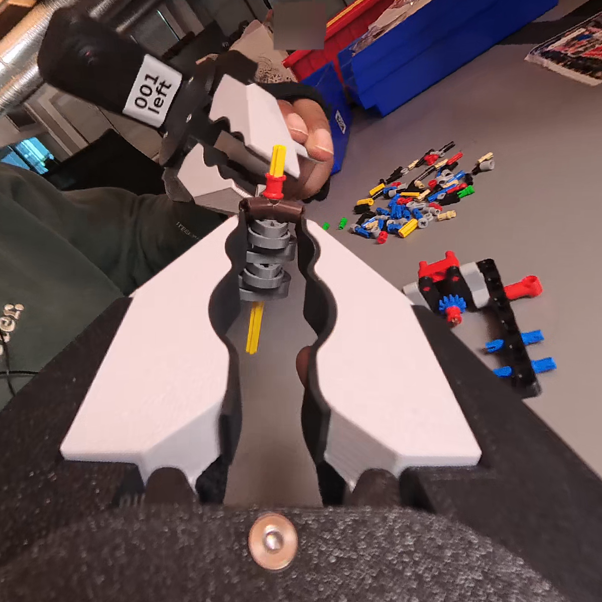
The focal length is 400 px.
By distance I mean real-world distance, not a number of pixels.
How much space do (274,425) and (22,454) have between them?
0.204 meters

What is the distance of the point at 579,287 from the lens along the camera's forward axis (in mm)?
206

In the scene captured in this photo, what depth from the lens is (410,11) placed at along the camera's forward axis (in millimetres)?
553

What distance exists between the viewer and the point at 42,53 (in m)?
0.204

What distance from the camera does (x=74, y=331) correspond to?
0.322m

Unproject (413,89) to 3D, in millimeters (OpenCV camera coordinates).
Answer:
(167, -319, 581)

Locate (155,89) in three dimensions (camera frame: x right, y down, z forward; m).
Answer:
(-0.097, -0.142, 0.248)

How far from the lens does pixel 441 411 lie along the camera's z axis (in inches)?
2.90

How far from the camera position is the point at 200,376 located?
7.7cm

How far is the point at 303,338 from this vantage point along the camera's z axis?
1.009 ft

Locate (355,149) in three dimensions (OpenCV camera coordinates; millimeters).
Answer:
(78, -225, 571)

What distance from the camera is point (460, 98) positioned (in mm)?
479

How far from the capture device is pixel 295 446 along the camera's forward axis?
0.236 meters

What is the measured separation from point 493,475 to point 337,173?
0.512 metres
